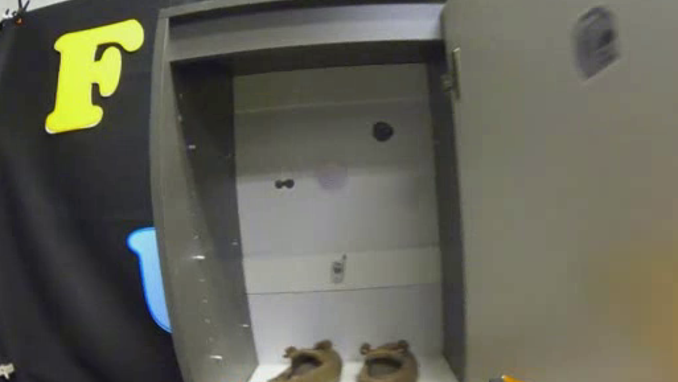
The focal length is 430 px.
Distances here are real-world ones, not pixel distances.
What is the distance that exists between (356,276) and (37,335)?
2.506ft

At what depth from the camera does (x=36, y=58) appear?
84.8 cm

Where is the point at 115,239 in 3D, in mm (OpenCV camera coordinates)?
(-471, 112, 820)

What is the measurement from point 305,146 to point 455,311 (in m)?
0.399

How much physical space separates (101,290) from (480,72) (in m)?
0.853

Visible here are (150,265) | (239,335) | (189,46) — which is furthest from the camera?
(150,265)

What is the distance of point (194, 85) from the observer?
22.92 inches

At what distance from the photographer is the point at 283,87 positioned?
2.475 feet

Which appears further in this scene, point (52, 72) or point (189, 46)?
point (52, 72)

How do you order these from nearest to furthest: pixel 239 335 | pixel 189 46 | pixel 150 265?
pixel 189 46, pixel 239 335, pixel 150 265

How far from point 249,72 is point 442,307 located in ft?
1.908

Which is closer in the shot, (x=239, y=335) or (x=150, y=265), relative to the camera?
(x=239, y=335)

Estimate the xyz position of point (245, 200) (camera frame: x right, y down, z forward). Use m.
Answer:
(-0.164, 0.018, 0.742)

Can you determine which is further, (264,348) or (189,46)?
(264,348)

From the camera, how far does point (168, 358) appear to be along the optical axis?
0.795 m

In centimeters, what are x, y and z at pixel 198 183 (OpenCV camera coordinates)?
(-19.4, -1.3, 57.7)

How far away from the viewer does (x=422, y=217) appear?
724 mm

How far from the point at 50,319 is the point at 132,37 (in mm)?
750

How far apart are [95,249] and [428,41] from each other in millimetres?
786

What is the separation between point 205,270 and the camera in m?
0.560

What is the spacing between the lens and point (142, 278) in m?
0.810

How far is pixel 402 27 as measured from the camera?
1.653ft

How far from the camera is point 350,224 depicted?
730 mm
